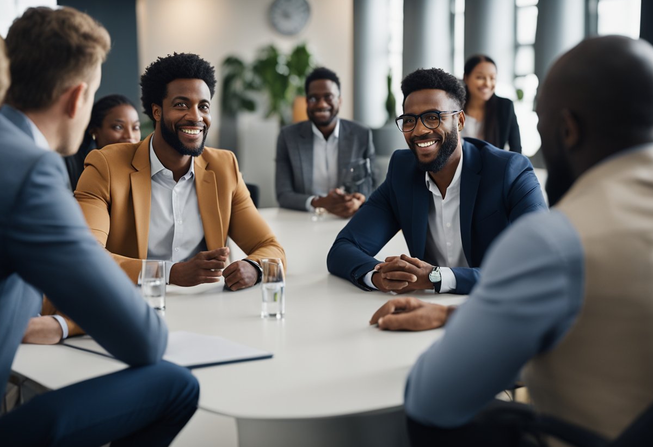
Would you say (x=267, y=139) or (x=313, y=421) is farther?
(x=267, y=139)

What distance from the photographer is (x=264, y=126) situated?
779 cm

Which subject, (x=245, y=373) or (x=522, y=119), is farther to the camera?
(x=522, y=119)

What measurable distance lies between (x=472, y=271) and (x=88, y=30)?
127 cm

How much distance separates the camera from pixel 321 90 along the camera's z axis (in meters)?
4.91

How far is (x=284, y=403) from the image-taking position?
1.20 m

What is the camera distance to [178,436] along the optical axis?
1.90m

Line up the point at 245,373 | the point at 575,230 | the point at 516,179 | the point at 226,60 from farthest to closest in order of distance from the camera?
1. the point at 226,60
2. the point at 516,179
3. the point at 245,373
4. the point at 575,230

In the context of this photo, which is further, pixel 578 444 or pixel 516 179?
pixel 516 179

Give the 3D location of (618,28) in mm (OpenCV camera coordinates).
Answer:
(2652, -1771, 6089)

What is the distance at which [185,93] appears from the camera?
8.65ft

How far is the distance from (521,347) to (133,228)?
1794 mm

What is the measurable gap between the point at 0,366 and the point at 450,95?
5.94ft

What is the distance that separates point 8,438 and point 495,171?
1.75 meters

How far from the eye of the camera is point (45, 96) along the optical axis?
1.24 m

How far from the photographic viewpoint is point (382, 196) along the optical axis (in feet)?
8.39

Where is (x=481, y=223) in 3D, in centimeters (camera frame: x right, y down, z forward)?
(53, 0, 231)

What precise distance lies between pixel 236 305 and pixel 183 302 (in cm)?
16

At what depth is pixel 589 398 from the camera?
3.08ft

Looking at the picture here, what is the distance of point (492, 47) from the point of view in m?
6.98

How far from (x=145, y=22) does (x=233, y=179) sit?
26.4ft

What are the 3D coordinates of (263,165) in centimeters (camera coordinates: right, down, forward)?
(-58, -53, 613)

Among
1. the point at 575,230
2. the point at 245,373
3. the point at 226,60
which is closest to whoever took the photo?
the point at 575,230
